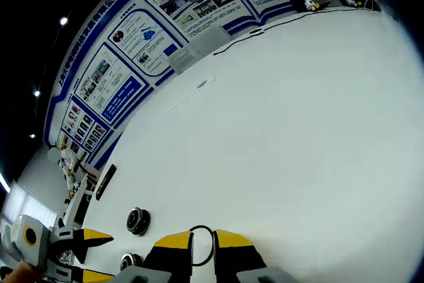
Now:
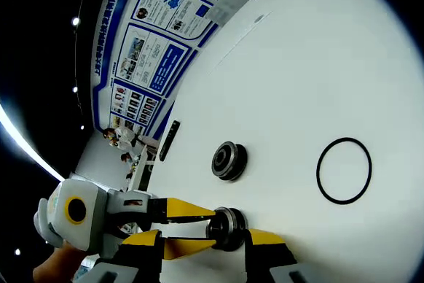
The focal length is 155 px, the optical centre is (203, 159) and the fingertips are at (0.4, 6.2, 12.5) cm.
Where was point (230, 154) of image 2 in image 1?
[137, 218]
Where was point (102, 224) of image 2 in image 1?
[46, 250]
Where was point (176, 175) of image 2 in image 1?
[106, 218]
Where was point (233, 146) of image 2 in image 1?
[140, 212]
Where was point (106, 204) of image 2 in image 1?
[48, 236]
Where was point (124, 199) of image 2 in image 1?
[59, 232]
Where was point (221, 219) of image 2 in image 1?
[127, 260]
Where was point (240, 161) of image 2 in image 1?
[143, 224]
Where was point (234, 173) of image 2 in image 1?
[140, 231]
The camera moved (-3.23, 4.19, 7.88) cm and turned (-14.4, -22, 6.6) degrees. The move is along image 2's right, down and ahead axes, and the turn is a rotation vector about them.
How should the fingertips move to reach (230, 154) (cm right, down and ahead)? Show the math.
Match in image 1: (137, 218)
Lens distortion: too large to triangulate
Depth ~ 16.0 cm
Right of the camera = (x - centre x) * depth / focal length = (230 - 203) * 16.0 / 155 = 2.8 cm
Down from the camera = (y - centre y) * depth / focal length = (154 - 159) * 16.0 / 155 = -0.5 cm
From the fingertips = (right, down, depth) - fingertips = (2.8, -0.5, 16.0) - (0.4, 6.2, 12.5) = (2.4, -6.7, 3.5) cm
Is that point where the fingertips would close? no
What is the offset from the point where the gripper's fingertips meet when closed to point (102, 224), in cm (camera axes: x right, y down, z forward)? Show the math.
Match in image 1: (46, 250)
Lens distortion: too large to triangulate
Depth ~ 13.5 cm
Right of the camera ~ -11.3 cm
Down from the camera ~ 7.3 cm
From the fingertips = (right, down, depth) - fingertips = (-11.3, 7.3, 13.5) - (0.4, 6.2, 12.5) = (-11.7, 1.1, 1.0) cm
Is that point where the fingertips would close? no
